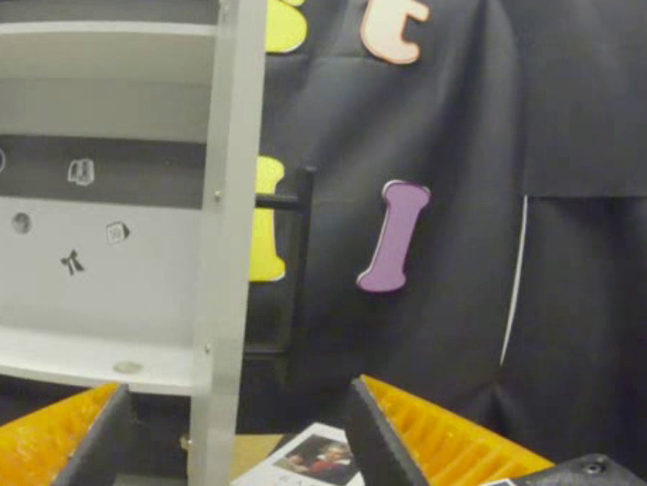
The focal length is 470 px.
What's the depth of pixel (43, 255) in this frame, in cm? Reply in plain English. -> Looking through the camera, pixel (43, 255) is about 67.2 centimetres away.
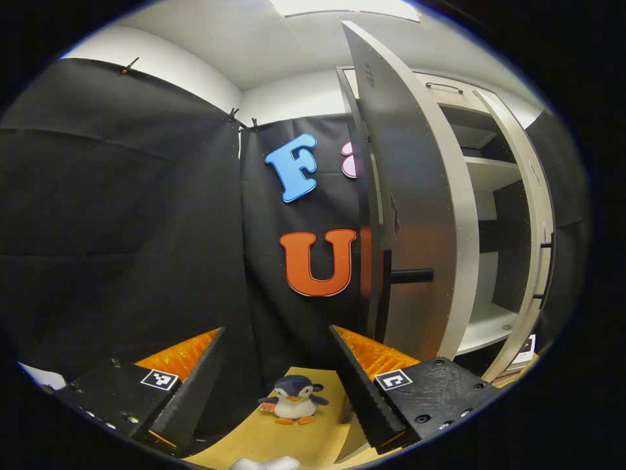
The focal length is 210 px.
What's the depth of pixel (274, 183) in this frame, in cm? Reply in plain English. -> Looking through the camera, pixel (274, 183) is about 94.5 centimetres away.
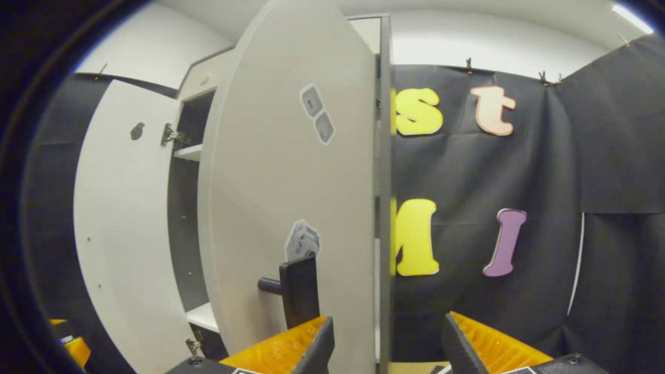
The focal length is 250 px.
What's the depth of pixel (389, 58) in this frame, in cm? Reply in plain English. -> Looking through the camera, pixel (389, 58) is about 35.3 centimetres away.
